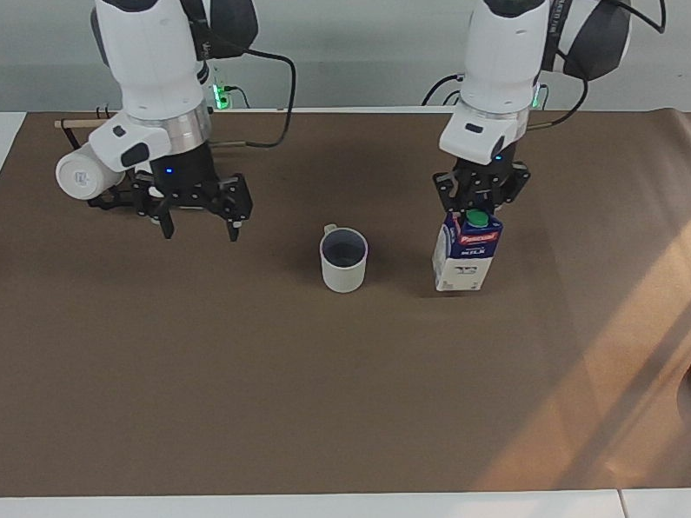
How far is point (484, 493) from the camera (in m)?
0.786
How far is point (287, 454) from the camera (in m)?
0.810
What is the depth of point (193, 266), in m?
1.001
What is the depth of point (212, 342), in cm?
91.5
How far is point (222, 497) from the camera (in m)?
0.779
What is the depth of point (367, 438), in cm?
82.8
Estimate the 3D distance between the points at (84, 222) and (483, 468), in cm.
85.0
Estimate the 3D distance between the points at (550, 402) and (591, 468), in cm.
10.6
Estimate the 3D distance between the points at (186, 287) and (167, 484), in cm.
32.6
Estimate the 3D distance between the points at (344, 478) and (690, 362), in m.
0.614
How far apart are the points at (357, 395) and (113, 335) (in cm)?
43.2
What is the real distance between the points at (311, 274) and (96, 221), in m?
0.443
